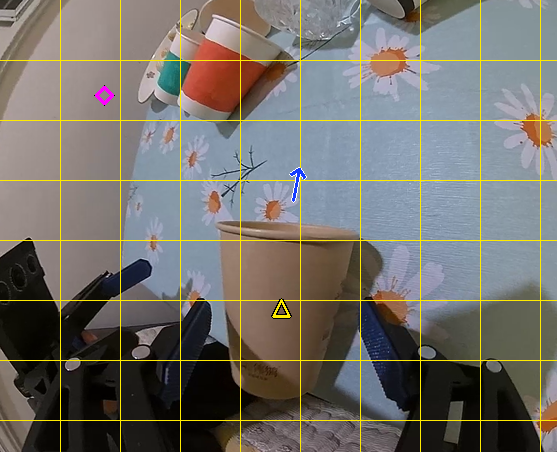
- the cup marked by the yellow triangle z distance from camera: 10.1cm
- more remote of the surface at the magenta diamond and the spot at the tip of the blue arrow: the surface at the magenta diamond
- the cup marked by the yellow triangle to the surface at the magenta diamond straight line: 79.9cm
